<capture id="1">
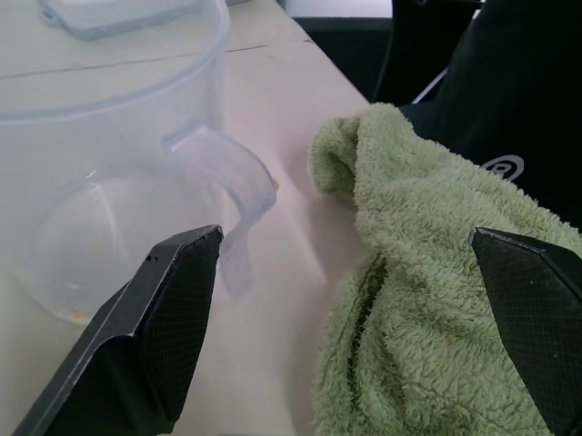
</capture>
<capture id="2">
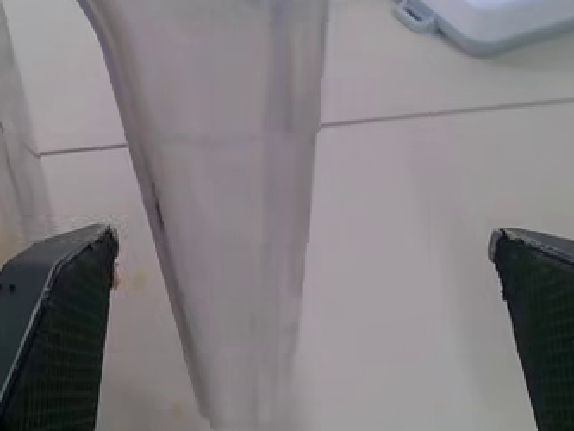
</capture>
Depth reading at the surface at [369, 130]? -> 11.2 inches
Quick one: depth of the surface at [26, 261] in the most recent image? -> 3.0 inches
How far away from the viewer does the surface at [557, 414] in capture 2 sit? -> 3.4 inches
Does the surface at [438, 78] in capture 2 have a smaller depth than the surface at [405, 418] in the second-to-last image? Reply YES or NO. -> NO
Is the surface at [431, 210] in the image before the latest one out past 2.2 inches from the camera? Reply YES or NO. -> YES
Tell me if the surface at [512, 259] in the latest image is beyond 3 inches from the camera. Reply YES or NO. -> YES
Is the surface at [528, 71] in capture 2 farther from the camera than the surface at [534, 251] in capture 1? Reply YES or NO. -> YES
